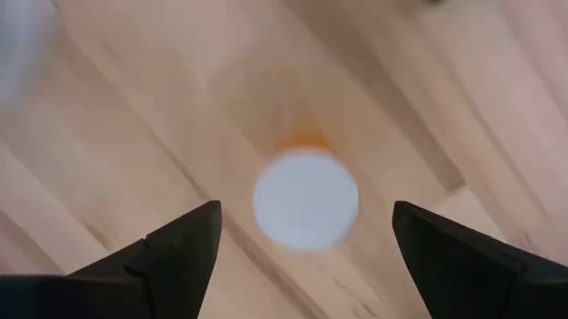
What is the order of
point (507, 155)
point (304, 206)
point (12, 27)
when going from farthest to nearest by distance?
point (507, 155) > point (12, 27) > point (304, 206)

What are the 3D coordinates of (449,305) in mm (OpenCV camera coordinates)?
(43, 38, 76)

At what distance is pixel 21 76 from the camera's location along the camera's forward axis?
0.594ft

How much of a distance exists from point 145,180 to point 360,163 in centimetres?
14.5

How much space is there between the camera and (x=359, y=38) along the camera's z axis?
0.567 ft

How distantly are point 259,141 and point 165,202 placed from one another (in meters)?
0.081

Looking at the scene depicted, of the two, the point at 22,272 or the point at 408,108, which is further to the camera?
the point at 22,272

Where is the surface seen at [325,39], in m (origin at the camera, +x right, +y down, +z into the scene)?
(0.024, -0.070, 0.174)

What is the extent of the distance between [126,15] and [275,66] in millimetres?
95

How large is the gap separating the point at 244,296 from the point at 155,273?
0.586 feet

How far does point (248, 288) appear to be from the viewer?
0.219m

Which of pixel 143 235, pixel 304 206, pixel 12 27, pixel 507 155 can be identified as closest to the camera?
pixel 304 206

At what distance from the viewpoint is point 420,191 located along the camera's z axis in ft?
0.634

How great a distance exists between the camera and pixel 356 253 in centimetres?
20.7

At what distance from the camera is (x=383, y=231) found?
20.2 centimetres

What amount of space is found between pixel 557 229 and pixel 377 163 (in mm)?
129

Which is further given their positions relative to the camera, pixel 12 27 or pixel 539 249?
pixel 539 249

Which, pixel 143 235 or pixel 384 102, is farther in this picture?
pixel 143 235

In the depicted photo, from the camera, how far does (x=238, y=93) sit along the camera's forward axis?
7.27 inches

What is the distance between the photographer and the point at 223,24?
0.575ft

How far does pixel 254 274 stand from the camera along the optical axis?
21.6 cm

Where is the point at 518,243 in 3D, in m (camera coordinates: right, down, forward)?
(0.159, 0.057, 0.199)

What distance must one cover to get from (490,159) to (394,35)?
0.100 metres
